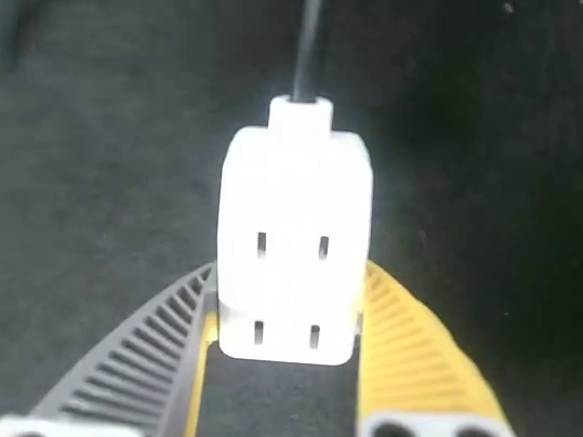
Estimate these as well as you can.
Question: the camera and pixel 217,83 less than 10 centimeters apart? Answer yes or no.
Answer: No.

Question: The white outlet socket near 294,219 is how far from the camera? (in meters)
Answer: 0.110 meters.

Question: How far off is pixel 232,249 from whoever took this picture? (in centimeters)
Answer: 11.2 centimeters.

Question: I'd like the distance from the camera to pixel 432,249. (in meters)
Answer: 0.162 meters.

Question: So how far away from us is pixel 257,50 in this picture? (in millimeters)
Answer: 142 millimeters.

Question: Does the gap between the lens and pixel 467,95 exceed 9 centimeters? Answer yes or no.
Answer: Yes.

